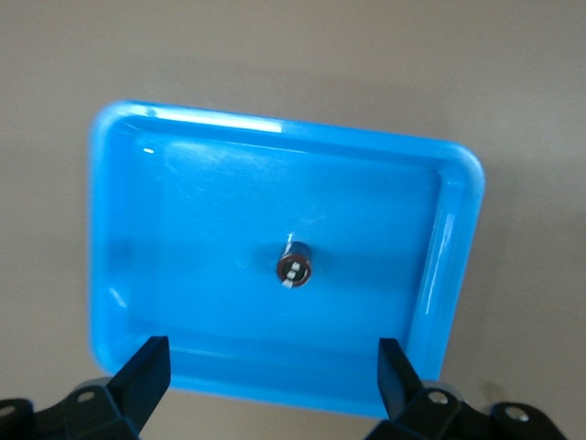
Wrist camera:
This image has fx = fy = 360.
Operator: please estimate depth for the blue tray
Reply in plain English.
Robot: The blue tray is at a depth of 0.331 meters.
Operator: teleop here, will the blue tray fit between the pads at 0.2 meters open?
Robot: No
